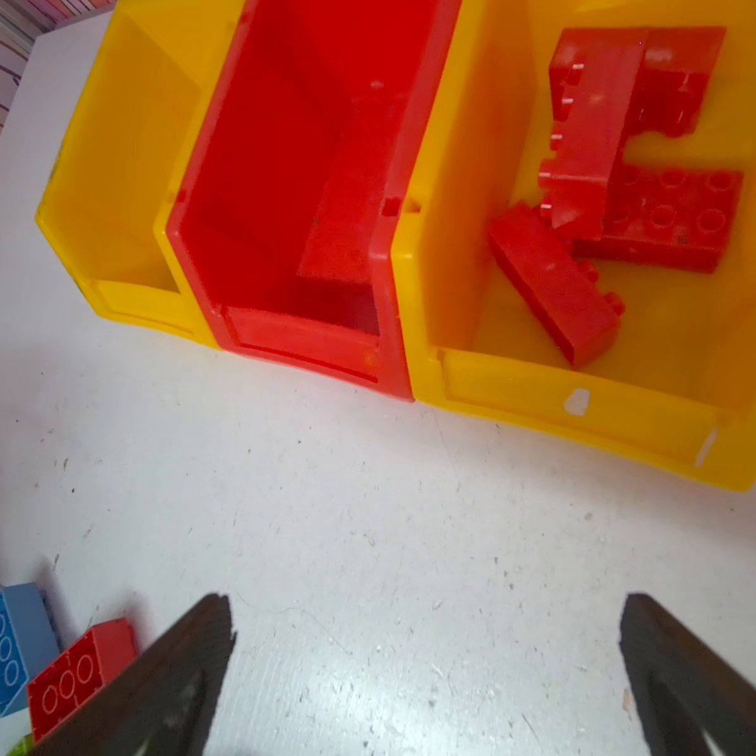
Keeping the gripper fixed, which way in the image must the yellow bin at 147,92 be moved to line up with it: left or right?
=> Right
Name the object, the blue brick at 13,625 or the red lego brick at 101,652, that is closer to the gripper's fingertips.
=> The red lego brick
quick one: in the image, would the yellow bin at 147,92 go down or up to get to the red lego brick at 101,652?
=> Down
